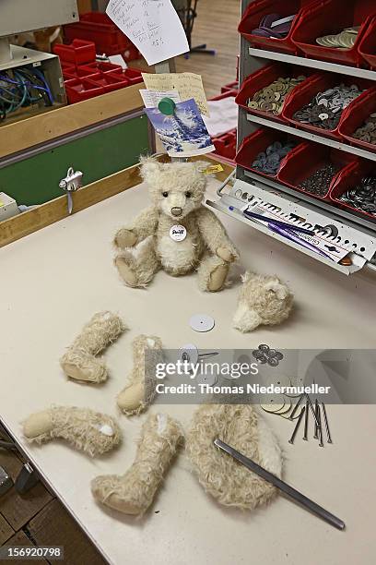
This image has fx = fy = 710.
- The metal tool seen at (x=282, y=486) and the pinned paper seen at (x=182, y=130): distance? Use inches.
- 27.1 inches
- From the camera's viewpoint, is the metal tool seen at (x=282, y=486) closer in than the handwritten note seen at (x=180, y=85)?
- Yes
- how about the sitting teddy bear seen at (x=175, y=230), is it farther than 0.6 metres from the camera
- Yes
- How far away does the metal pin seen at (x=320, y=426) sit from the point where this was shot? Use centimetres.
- 108.1 centimetres
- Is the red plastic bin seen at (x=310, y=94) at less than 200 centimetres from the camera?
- Yes
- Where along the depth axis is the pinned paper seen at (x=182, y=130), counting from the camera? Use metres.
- 1.347 metres
